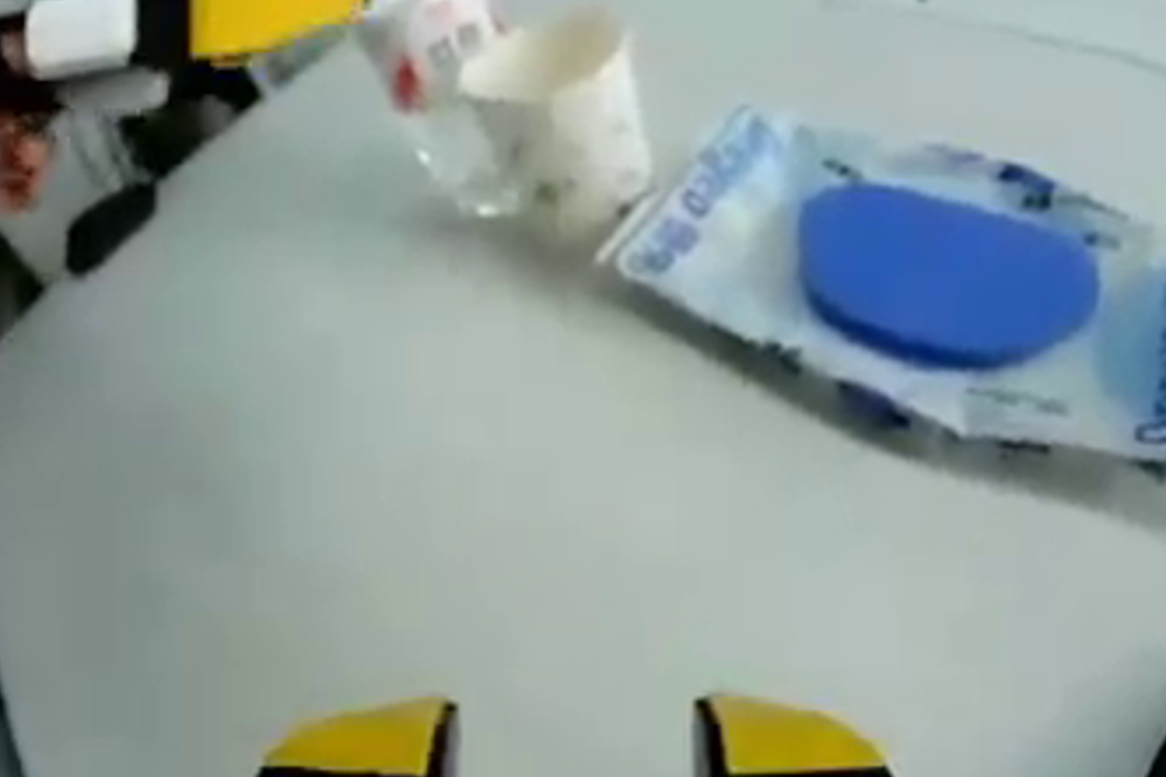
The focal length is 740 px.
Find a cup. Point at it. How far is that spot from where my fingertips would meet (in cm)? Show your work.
Where the fingertips would meet: pixel (621, 664), depth ≈ 12.8 cm
Cup: pixel (583, 106), depth ≈ 23.6 cm
Ahead = object depth − fingertip depth = 23.6 − 12.8 = 10.8 cm
Right of the fingertips ≈ -0.4 cm
Down from the fingertips ≈ -14.0 cm
Straight-line distance = √(ahead² + right² + down²) = √(10.8² + (-0.4)² + (-14.0)²) = 17.7 cm
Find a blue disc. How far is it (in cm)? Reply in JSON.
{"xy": [933, 281], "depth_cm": 21.3}
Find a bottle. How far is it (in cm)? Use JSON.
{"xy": [428, 12], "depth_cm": 31.4}
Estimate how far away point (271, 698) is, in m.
0.204
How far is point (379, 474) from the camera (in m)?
0.255
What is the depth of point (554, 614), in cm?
19.7
